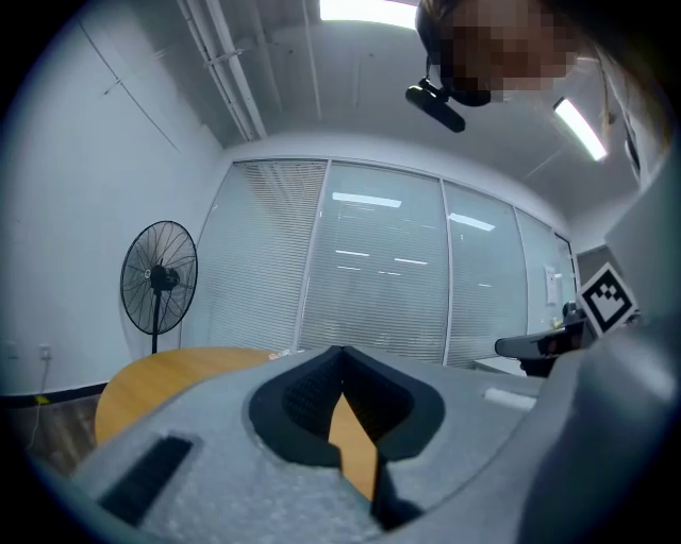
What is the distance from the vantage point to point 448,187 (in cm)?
133.6

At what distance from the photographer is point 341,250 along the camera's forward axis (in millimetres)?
1168

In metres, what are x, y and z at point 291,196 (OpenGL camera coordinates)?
(-0.420, 0.615, -1.264)

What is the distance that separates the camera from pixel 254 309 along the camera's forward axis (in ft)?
3.478

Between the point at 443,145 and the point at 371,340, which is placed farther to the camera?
the point at 443,145

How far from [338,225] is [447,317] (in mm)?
1093

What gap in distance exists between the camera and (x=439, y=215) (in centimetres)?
125.4

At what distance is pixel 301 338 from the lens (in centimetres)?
102.8

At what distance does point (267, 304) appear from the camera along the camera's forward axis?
1.070 meters

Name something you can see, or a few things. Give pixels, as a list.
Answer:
- standing fan [160, 283]

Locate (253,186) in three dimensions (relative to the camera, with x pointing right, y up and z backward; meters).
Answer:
(-0.804, 0.760, -1.289)

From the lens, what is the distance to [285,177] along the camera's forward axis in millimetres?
1309

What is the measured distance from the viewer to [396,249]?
117.6 centimetres

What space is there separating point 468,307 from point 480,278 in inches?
11.51

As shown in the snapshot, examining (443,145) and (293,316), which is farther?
(443,145)

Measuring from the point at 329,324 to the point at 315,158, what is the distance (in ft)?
4.806

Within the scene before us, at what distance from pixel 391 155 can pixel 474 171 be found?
1.078 metres
